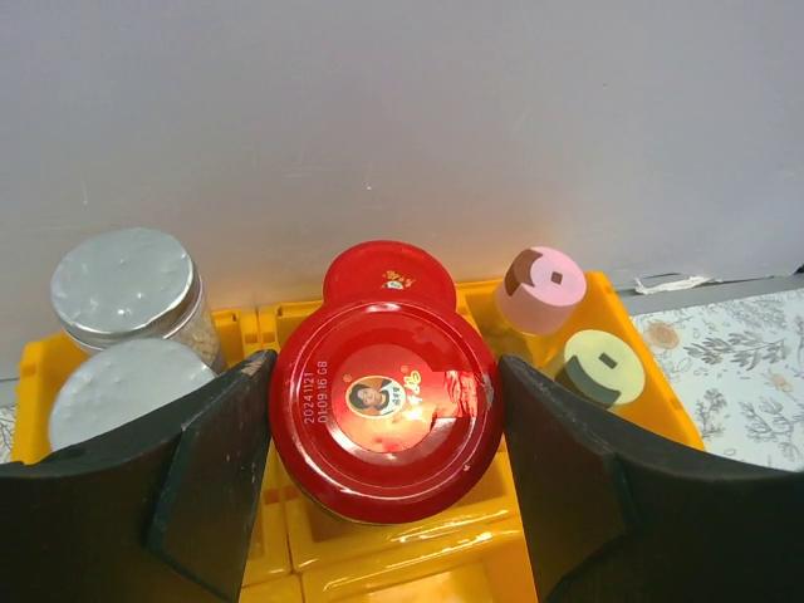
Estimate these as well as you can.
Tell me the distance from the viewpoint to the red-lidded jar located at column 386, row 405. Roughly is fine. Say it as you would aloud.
thirteen centimetres
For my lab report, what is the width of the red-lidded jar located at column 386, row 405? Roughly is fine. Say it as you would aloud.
six centimetres
